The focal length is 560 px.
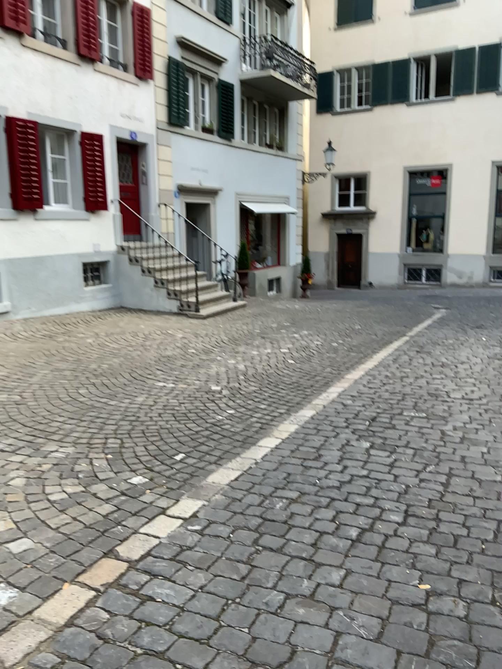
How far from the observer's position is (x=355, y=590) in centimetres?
211

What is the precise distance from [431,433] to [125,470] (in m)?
2.11

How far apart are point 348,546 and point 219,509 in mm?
681

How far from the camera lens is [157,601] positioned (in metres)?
2.06

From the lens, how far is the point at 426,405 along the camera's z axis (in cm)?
461

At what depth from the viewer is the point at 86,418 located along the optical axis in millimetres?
4148

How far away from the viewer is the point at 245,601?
2053 millimetres

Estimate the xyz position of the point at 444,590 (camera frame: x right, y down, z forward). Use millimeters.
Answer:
(729, 978, 2109)

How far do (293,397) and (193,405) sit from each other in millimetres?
907

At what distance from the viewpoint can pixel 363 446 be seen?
366 cm

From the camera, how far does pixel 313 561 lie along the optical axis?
7.55ft

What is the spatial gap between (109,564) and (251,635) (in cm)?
72

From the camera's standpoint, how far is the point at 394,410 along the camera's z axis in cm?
449

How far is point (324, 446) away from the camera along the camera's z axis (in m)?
3.69

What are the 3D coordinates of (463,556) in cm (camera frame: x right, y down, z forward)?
(89, 94, 234)

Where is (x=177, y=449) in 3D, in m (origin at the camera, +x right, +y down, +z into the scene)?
(-0.48, 0.75, 3.59)

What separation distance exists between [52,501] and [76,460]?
0.56 meters
